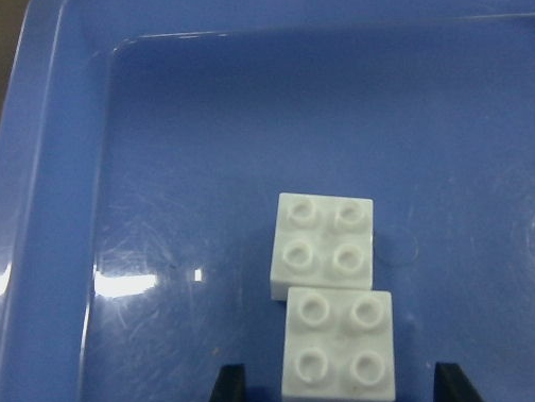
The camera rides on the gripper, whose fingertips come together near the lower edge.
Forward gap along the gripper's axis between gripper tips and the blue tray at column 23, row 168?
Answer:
Roughly 0.7 cm.
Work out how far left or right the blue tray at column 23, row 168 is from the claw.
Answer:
Left: 10.2 cm.
